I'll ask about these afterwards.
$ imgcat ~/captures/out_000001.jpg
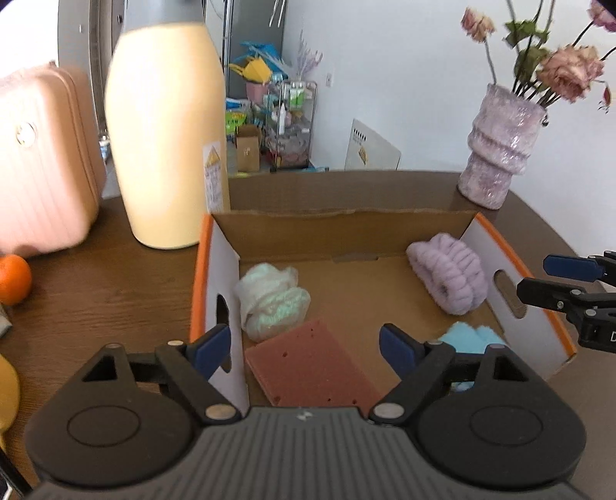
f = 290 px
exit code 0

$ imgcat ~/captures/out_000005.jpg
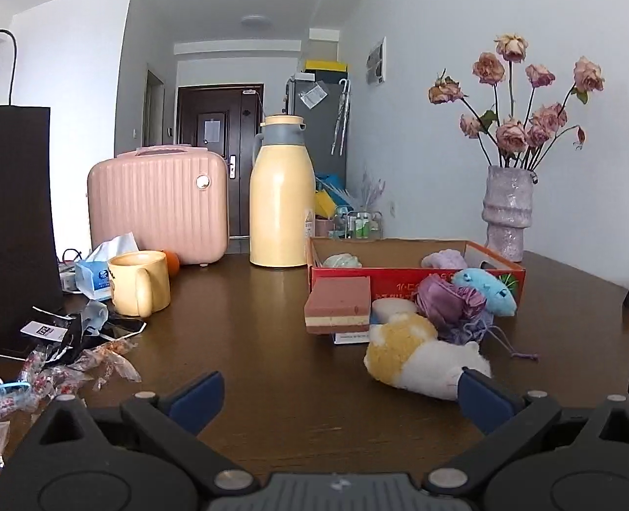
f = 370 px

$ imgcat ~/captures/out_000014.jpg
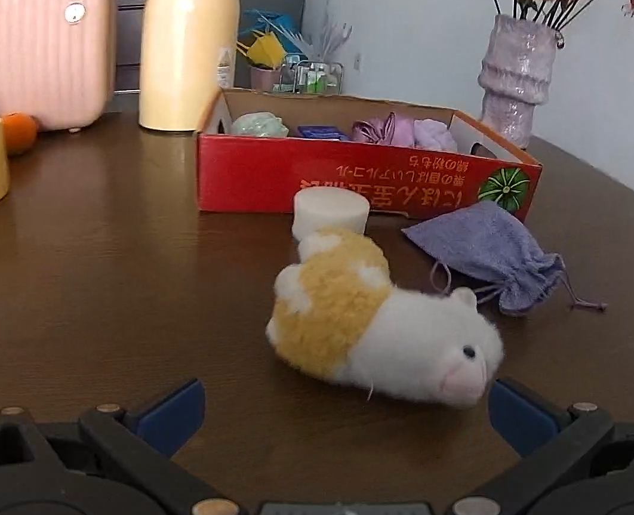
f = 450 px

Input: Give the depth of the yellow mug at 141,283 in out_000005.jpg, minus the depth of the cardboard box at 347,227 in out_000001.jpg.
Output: 14.7 cm
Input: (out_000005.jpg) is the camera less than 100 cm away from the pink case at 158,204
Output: Yes
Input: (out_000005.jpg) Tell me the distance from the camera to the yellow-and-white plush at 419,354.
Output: 30.1 cm
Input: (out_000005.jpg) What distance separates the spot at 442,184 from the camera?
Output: 162.6 cm
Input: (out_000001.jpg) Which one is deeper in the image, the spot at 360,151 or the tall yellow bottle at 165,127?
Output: The spot at 360,151
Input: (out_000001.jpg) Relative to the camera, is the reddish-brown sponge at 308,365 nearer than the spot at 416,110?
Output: Yes
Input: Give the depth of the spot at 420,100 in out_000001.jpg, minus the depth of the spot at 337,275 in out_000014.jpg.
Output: 68.1 cm
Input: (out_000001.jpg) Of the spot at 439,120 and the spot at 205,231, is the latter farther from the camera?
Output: No
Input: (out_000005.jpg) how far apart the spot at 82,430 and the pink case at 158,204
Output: 68.5 cm
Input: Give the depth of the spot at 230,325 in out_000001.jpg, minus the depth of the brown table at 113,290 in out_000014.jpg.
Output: -5.0 cm
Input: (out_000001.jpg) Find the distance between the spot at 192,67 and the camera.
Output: 21.2 cm
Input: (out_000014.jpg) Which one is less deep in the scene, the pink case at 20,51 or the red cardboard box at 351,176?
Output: The red cardboard box
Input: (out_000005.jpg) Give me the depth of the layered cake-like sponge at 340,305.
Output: 39.0 cm
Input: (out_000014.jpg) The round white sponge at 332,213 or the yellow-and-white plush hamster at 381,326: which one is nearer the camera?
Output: The yellow-and-white plush hamster
